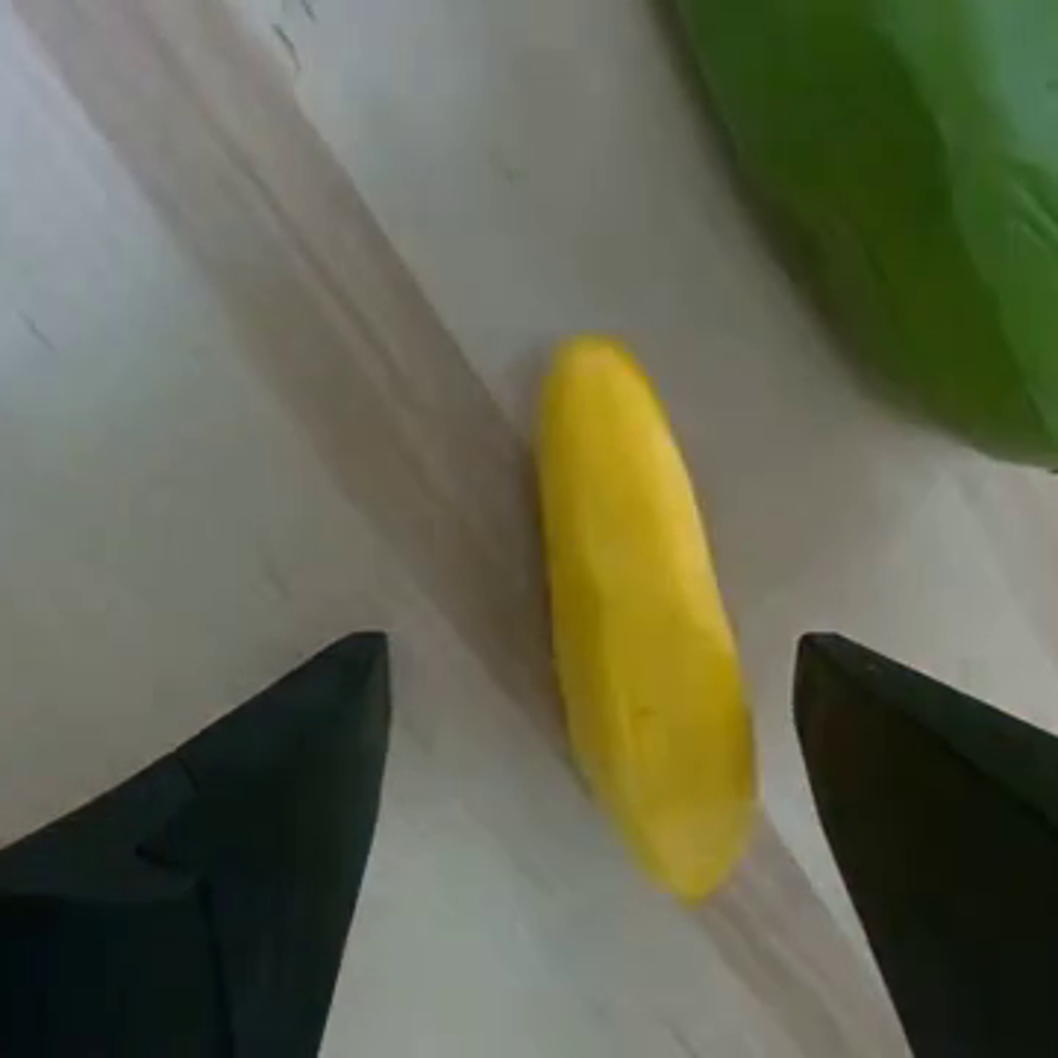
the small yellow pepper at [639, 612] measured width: 0.7 inches
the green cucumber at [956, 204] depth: 3.3 inches
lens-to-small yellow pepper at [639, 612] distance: 3.9 inches
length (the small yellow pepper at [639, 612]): 2.6 inches
